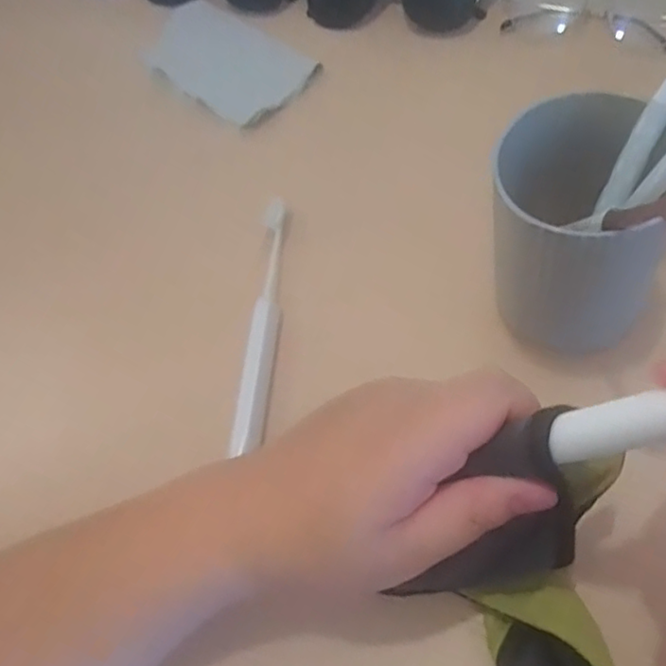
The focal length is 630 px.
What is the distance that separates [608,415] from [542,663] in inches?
5.52

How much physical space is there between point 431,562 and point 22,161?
18.63 inches

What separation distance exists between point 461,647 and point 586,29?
1.320 feet

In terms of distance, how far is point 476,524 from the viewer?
211 millimetres

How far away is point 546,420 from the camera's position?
0.197 m

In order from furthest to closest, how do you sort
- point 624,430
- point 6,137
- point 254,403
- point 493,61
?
point 6,137 → point 493,61 → point 254,403 → point 624,430

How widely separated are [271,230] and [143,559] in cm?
21.3

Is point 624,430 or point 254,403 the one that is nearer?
point 624,430

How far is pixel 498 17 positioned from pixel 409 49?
6.7 centimetres

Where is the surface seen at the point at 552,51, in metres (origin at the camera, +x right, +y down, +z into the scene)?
(0.156, -0.198, 0.444)

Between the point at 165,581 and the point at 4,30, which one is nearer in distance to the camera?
the point at 165,581

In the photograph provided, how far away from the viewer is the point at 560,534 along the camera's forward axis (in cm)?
22.0

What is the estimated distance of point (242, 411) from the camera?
34.0 centimetres

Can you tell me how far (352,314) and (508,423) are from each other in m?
0.298

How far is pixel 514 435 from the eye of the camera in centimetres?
20.7

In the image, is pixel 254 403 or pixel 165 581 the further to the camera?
pixel 254 403

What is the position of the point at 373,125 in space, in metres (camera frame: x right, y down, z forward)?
(0.031, -0.149, 0.467)

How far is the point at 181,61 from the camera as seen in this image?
498mm

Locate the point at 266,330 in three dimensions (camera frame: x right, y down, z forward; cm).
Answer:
(-3.6, -0.1, 36.5)

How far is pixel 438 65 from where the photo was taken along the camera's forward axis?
0.461m

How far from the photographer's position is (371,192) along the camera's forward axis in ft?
1.579

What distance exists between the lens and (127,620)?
0.264 m

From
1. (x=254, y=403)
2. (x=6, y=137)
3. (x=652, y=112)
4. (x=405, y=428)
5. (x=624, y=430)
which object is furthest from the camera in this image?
(x=6, y=137)
